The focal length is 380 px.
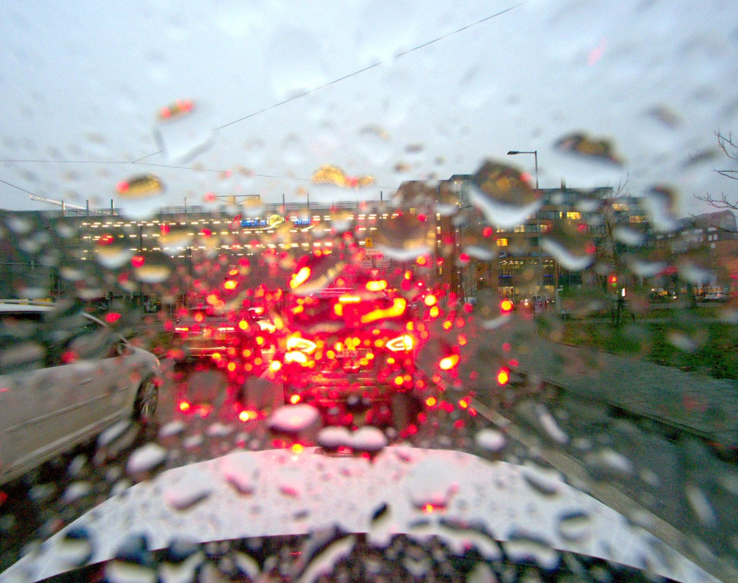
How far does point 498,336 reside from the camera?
47.2 ft

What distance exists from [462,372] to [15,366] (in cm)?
757

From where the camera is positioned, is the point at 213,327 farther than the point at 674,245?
No

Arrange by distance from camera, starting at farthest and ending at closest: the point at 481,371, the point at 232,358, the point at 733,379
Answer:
the point at 232,358 > the point at 481,371 > the point at 733,379

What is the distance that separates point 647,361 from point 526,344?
3549 mm

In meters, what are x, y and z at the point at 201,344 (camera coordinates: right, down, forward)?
(-4.40, 1.36, 9.50)

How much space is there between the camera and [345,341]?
482 cm

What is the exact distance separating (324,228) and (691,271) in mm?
31611

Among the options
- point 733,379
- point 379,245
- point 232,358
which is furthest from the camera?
point 379,245

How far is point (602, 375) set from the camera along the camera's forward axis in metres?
7.32

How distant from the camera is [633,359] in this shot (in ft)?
28.1

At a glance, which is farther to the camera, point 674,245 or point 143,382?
point 674,245

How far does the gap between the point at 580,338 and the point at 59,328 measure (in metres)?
13.6

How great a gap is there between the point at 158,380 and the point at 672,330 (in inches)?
639

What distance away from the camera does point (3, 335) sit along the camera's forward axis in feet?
8.97

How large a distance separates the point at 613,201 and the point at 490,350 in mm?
8936

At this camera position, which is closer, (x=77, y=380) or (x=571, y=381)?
(x=77, y=380)

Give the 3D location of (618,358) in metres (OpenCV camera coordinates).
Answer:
(5.40, 1.46, 8.72)

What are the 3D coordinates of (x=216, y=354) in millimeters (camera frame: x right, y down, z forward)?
(-4060, 1623, 9607)

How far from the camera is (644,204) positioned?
53.5ft

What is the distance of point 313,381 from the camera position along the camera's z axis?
4.58 m

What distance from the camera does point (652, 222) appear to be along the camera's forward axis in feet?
47.4

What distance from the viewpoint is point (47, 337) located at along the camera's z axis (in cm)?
323
